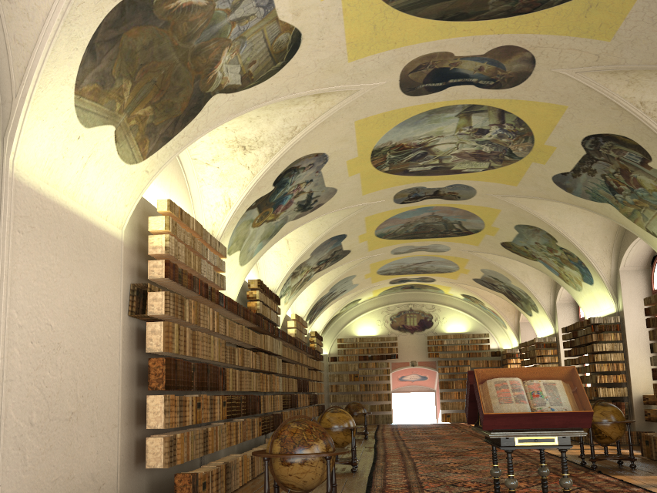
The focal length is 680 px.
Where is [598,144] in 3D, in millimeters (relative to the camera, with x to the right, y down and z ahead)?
(5781, -2180, 15012)

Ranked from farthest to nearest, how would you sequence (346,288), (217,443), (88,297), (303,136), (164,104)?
(346,288)
(303,136)
(217,443)
(164,104)
(88,297)

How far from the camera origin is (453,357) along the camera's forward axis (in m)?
37.9

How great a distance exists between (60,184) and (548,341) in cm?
2458

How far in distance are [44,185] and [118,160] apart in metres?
1.64

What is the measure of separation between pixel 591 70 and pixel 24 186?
9.71m

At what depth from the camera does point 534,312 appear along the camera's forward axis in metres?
31.0

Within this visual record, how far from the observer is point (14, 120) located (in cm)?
703

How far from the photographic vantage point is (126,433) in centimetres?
996

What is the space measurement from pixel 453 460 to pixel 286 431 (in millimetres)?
9341

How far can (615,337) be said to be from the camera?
2099cm

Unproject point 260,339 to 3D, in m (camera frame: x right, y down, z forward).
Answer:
(-1.80, 2.47, 17.99)

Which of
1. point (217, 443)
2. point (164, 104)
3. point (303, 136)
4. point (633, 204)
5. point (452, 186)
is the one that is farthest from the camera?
point (452, 186)

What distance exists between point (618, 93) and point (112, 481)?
1091cm

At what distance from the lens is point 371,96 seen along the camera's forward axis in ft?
43.4

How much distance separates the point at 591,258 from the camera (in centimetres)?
2144

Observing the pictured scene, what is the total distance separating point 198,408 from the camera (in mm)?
11568

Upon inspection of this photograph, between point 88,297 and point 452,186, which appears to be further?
point 452,186

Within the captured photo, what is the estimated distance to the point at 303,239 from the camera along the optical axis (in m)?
21.5

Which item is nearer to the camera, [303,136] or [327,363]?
[303,136]

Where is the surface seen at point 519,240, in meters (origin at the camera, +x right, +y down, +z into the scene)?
(6.62, -0.19, 23.99)

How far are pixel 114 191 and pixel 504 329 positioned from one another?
1268 inches

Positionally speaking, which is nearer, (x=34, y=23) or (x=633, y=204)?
(x=34, y=23)
